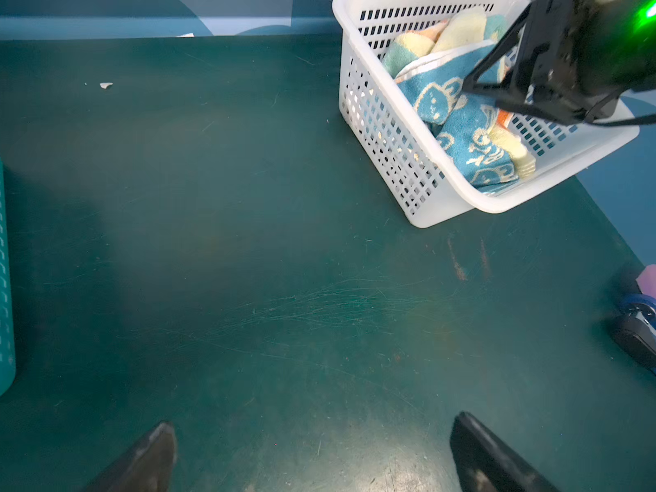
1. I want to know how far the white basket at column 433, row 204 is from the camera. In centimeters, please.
28.4 centimetres
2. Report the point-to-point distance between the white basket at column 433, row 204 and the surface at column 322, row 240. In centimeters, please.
11.6 centimetres
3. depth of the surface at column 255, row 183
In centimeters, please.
29.3 centimetres
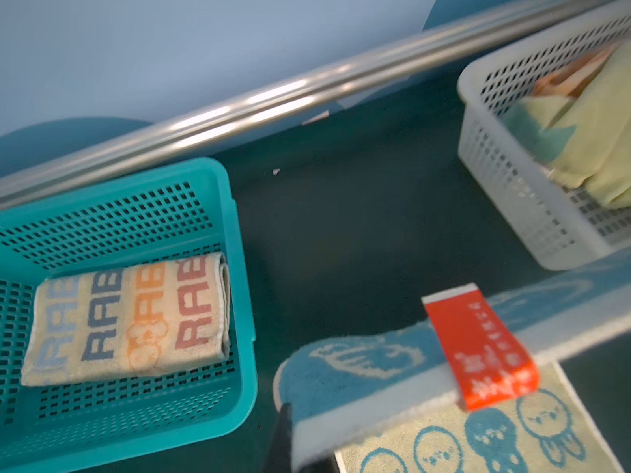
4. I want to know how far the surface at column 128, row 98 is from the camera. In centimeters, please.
32.5 centimetres
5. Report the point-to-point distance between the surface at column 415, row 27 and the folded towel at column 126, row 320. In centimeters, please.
51.9 centimetres
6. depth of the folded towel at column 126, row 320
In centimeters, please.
30.9 centimetres
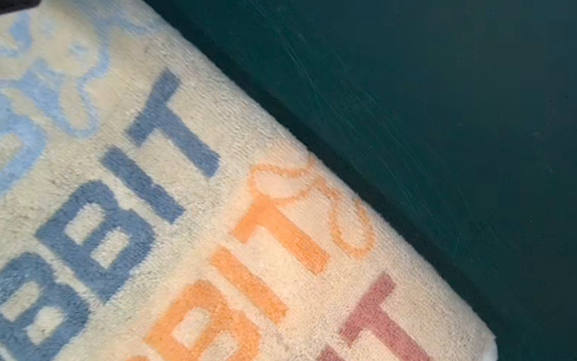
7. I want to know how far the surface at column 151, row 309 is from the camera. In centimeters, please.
23.3 centimetres
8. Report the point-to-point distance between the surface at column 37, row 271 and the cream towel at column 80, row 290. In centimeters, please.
2.0 centimetres
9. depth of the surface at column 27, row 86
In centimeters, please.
25.8 centimetres
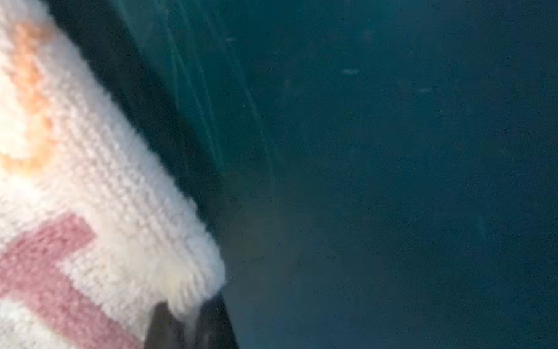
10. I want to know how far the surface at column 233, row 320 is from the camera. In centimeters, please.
10.6 centimetres
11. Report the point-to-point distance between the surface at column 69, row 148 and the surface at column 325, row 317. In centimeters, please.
7.2 centimetres
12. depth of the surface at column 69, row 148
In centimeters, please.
6.7 centimetres
